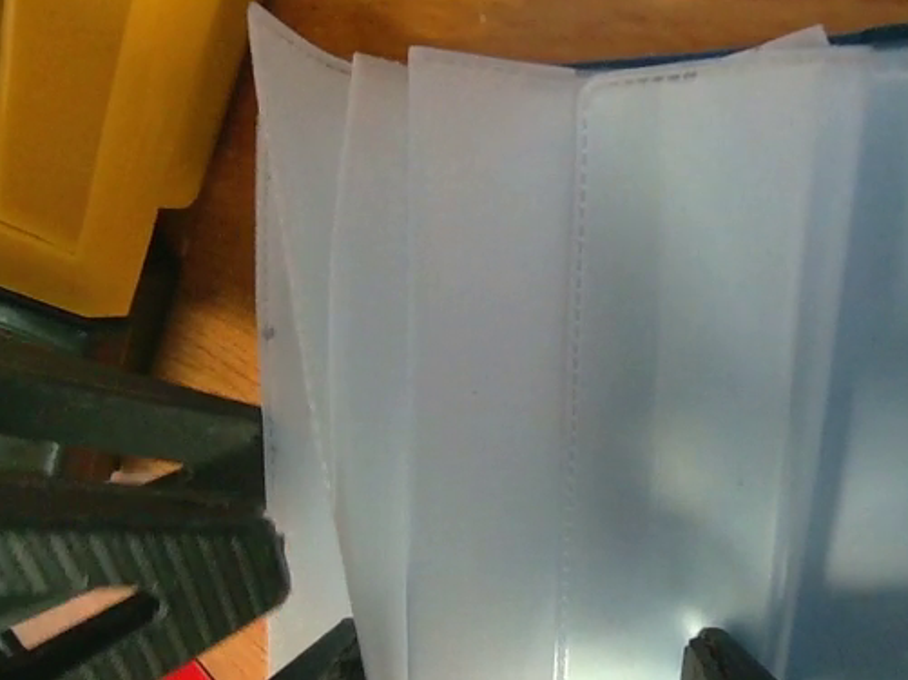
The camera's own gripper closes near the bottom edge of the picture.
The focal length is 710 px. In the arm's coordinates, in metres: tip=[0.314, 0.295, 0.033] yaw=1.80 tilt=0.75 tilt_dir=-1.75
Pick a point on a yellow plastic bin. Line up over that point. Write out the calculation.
Yellow plastic bin: at (91, 84)
Going straight down, the gripper lands at: (595, 618)
Offset right in the image ≈ -0.077 m
Offset up in the image ≈ 0.082 m
Image right, in the arm's axes = (cos(yaw), sin(yaw)) = (cos(1.80), sin(1.80)) = (-0.227, 0.974)
Image up, in the arm's axes = (-sin(yaw), cos(yaw)) = (-0.974, -0.227)
Move = offset right × image right + offset up × image up = -0.077 × (-0.227, 0.974) + 0.082 × (-0.974, -0.227) = (-0.062, -0.094) m
Goal = tip + move = (0.314, 0.295) + (-0.062, -0.094) = (0.252, 0.201) m
Length of the move = √((-0.062)² + (-0.094)²) = 0.113 m
Lined up before moving (within 0.02 m)? 0.113 ≥ 0.02, so no
